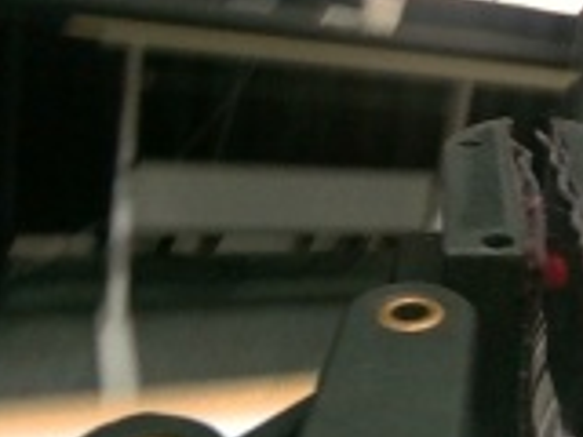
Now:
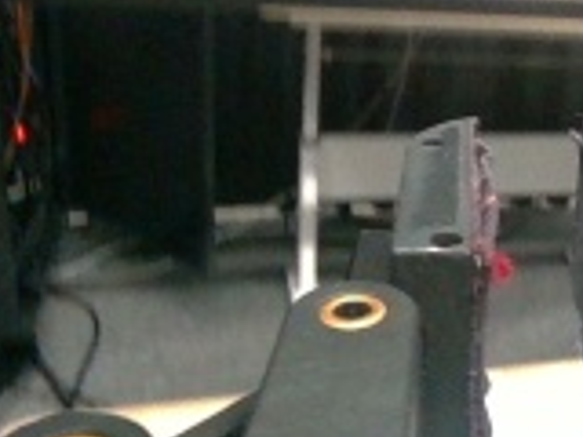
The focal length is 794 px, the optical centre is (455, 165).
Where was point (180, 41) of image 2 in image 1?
out of view
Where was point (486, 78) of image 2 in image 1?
[319, 113]
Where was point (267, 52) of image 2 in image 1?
[83, 74]
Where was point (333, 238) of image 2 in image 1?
[148, 271]
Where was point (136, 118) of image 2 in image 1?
out of view
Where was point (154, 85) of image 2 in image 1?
out of view
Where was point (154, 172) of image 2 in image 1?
out of view
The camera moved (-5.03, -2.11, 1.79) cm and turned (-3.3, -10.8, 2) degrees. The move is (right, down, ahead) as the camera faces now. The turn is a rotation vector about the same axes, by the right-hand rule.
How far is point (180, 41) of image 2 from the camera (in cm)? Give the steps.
Same point in image 1: out of view, so can't triangulate
Depth by eye: about 158.1 cm
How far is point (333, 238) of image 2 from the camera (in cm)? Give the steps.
Same point in image 1: (148, 271)
Lens distortion: small
Without the rotation = (148, 271) rotated by (3.3, 10.8, -2) degrees = (314, 228)
Shift in x = 314 - 333 = -19 px
Pixels from centre = 314 - 455 = -141 px
Depth = (focal length * move right - pixels from centre * move ahead) / shift = (794 * (-5.03) - (-141) * 1.79) / (-19) = (-3993.82 - (-252.39)) / (-19) = -3741.43 / (-19) = 196.9 cm
